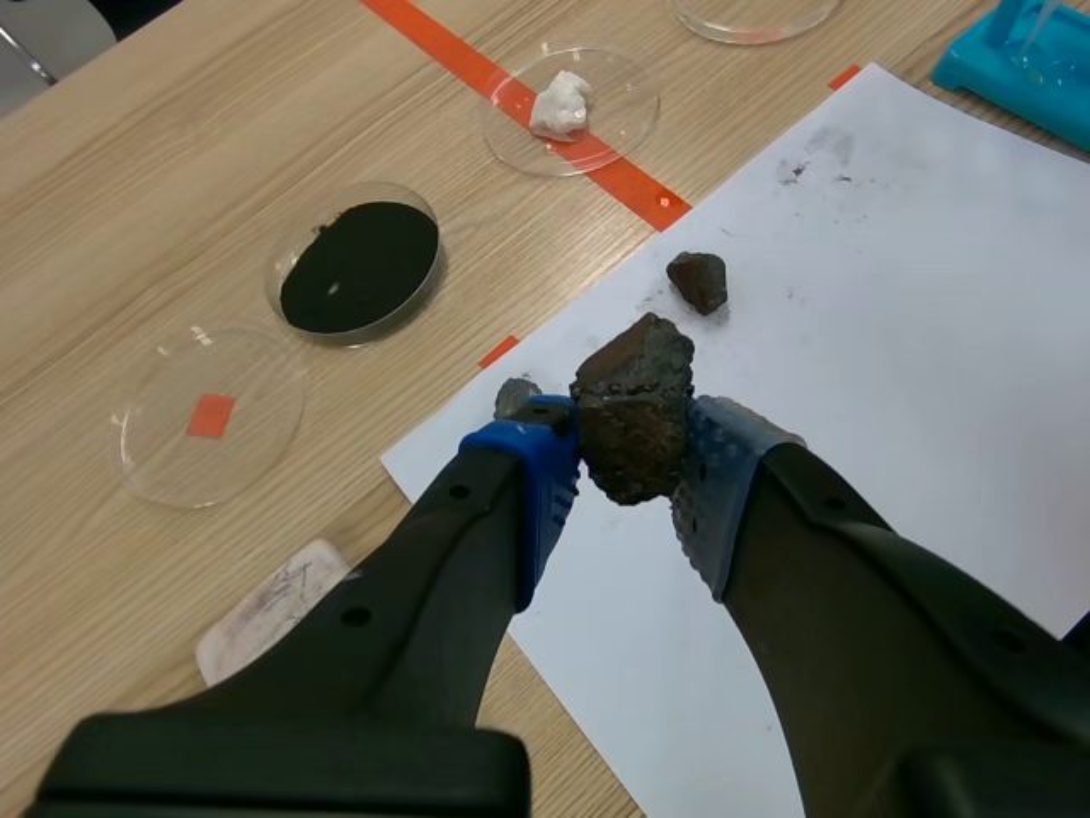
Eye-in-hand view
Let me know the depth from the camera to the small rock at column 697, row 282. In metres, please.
0.27 metres
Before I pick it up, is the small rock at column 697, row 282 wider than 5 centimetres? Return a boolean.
false
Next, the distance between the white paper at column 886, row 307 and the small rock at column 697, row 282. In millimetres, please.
77 millimetres
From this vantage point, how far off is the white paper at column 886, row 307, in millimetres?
268 millimetres
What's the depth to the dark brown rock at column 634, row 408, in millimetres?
137 millimetres
